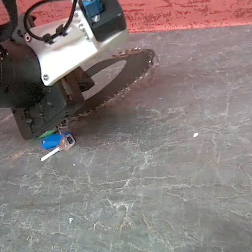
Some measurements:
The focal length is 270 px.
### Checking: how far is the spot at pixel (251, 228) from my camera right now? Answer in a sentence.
I'd estimate 26 centimeters.

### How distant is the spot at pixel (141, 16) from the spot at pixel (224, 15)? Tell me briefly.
Roughly 19 centimeters in a straight line.

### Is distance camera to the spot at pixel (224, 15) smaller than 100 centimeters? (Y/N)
Y

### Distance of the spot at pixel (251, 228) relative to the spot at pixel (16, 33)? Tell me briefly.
About 29 centimeters, straight-line.

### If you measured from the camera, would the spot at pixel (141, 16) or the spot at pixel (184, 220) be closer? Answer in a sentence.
I'd say the spot at pixel (184, 220).

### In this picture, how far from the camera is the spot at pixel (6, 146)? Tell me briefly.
Close to 47 centimeters.

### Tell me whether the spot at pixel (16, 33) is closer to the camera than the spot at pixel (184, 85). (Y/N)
Y

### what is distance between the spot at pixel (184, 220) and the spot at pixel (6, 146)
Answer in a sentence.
That's roughly 32 centimeters.

